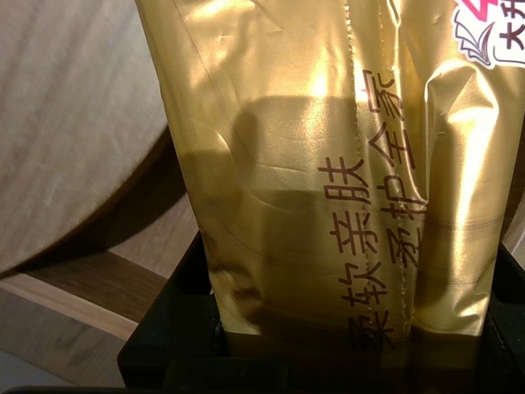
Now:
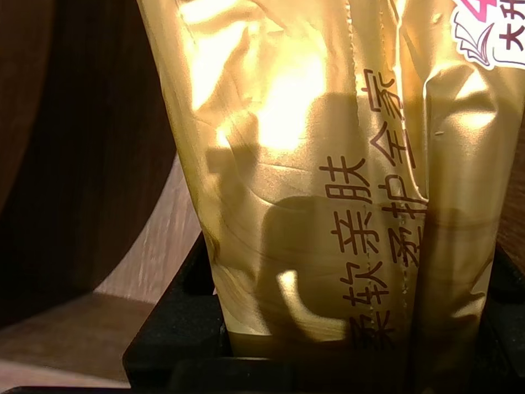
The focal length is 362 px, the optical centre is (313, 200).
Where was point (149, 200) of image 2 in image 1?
[171, 196]
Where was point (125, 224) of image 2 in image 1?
[147, 207]
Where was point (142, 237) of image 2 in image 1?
[157, 220]
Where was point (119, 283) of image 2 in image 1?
[127, 248]
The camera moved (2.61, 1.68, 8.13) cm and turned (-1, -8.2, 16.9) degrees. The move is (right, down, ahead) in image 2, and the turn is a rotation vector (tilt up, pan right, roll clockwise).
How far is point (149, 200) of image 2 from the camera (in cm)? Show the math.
Same point in image 1: (171, 196)
Lens distortion: small
Corrected for the turn = (171, 196) rotated by (1, 8.2, -16.9) degrees = (231, 222)
Parallax in x = 231 - 149 = 82 px
Pixels from centre = 231 - 313 = -82 px
Depth = (focal length * move right - pixels from centre * move ahead) / parallax = (362 * 2.61 - (-82) * 8.13) / 82 = (944.82 - (-666.66)) / 82 = 1611.48 / 82 = 19.7 cm
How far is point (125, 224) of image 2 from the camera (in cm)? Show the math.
Same point in image 1: (147, 207)
Lens distortion: small
Corrected for the turn = (147, 207) rotated by (1, 8.2, -16.9) degrees = (213, 239)
Parallax in x = 213 - 125 = 88 px
Pixels from centre = 213 - 313 = -100 px
Depth = (focal length * move right - pixels from centre * move ahead) / parallax = (362 * 2.61 - (-100) * 8.13) / 88 = (944.82 - (-813)) / 88 = 1757.82 / 88 = 20.0 cm
